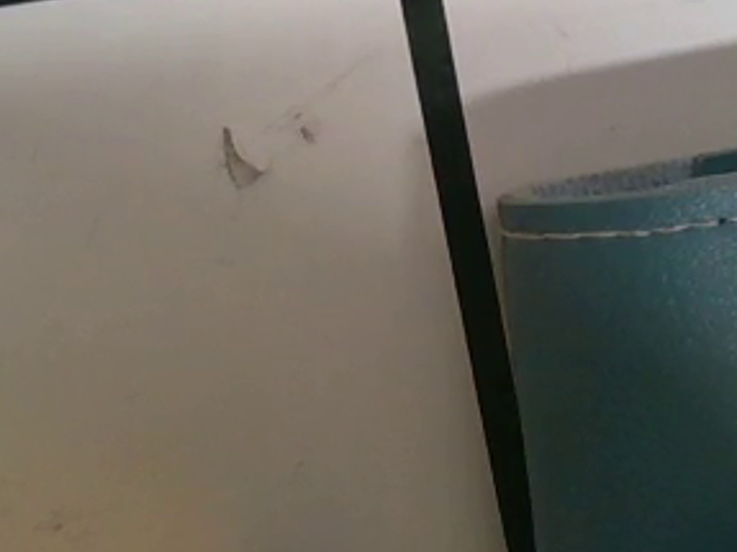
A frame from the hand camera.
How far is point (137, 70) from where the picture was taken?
8.5 cm.
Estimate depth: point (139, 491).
9.1 cm.
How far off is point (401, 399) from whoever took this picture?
9.6 cm.
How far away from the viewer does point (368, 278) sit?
9.3 cm.
